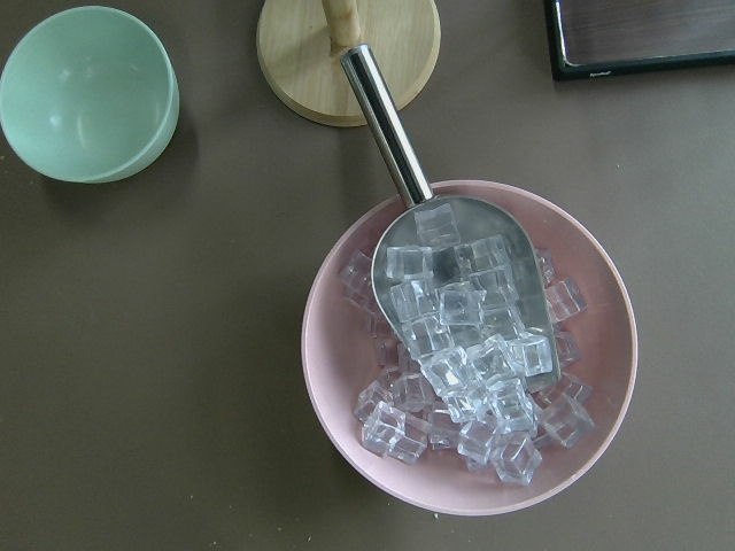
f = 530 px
How much distance separates the camera from point <577, 254>? Measure in cm. Answer in a sentence.
Answer:
It's 33.9 centimeters away.
Point <207, 262> from point <570, 25>, distance? Measure in cm. Tell me briefly.
Answer:
Straight line: 34.6 centimeters.
Camera-to-point <377, 507> range? Measure in cm. Tell me briefly.
Answer:
About 40.5 centimeters.
